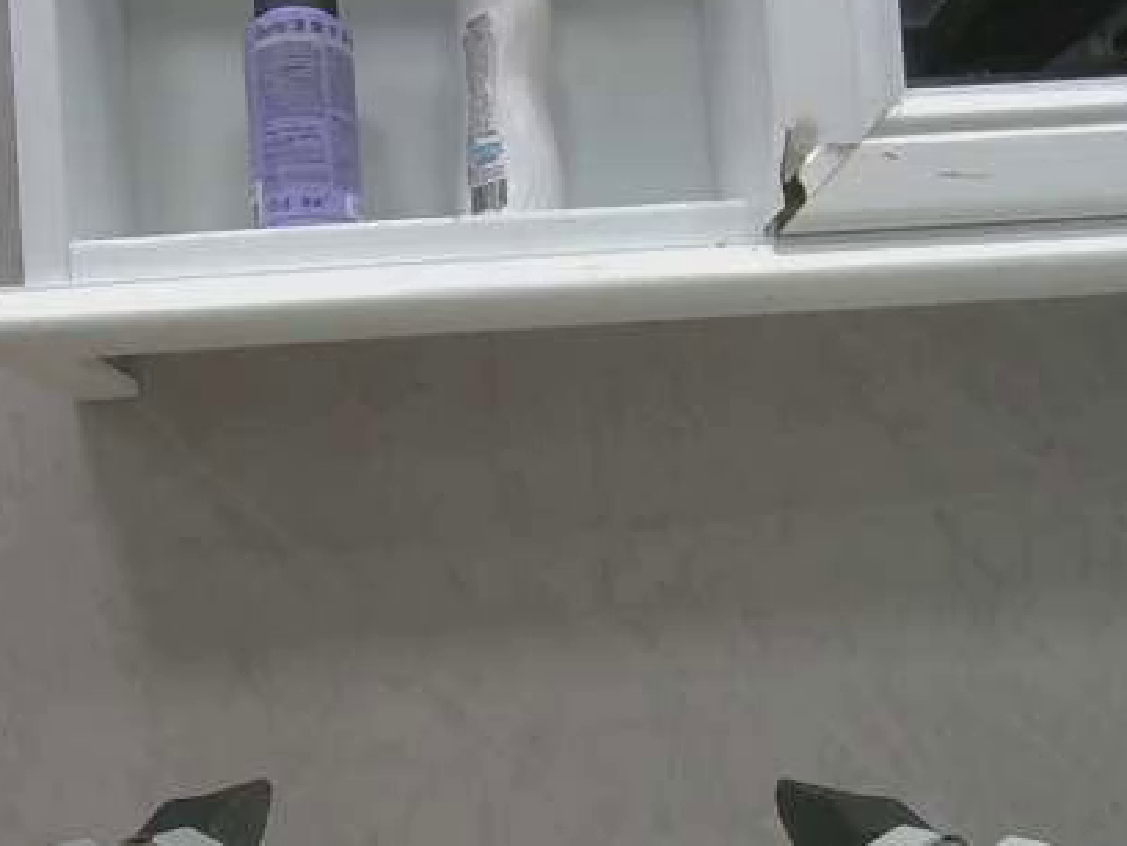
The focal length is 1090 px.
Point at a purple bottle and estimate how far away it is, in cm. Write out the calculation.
Pixel: (296, 39)
Opposite edges: (249, 85), (354, 81)
Apparent size = sqrt((354 - 249)**2 + (85 - 81)**2) = 105 px
Physical size ~ 4.1 cm
Depth = focal length * physical size / apparent size = 1090 * 4.1 / 105 = 42.6 cm
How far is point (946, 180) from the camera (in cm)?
38.7
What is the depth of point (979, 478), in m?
0.504
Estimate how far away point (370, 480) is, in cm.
50.3
